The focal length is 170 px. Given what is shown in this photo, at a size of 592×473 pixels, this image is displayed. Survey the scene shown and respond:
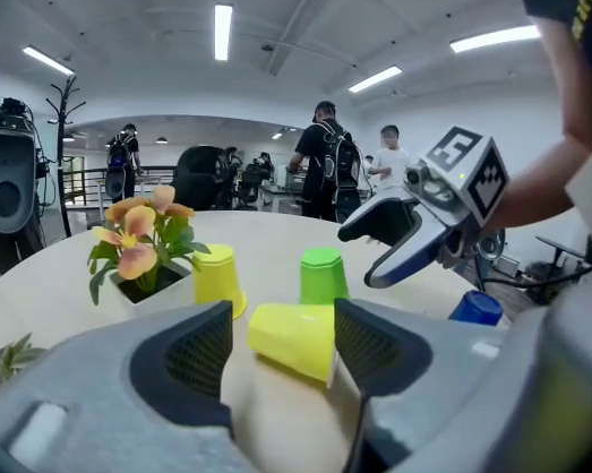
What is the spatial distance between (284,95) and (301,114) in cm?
62.8

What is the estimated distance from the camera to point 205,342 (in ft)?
0.21

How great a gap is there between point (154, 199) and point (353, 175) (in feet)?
4.82

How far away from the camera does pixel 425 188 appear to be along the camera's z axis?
159 mm

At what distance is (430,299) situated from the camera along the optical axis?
0.824ft

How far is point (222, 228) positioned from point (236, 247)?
0.494 ft

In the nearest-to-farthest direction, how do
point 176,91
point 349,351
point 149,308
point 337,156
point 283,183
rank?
point 349,351
point 149,308
point 337,156
point 283,183
point 176,91

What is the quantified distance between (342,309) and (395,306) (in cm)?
21.1

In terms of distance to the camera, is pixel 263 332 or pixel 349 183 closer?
pixel 263 332

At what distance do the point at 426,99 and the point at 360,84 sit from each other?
1.62m

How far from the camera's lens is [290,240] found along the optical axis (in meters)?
0.46

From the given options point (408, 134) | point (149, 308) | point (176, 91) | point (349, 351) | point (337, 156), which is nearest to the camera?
point (349, 351)

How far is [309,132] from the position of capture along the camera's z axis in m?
1.25

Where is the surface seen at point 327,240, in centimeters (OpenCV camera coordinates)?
(9.1, 1.2, 48.8)

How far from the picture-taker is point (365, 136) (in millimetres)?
4225

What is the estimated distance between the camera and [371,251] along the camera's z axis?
0.43m

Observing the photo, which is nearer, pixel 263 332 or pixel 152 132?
pixel 263 332

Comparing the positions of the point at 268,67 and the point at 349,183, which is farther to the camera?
the point at 268,67

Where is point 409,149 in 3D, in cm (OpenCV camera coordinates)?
(266.6, -194.2, 329.0)

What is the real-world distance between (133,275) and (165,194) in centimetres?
8.1

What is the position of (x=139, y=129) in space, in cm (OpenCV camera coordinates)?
(-387.6, -257.5, 276.9)

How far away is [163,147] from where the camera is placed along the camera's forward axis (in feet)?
10.61

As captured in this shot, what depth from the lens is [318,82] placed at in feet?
10.63
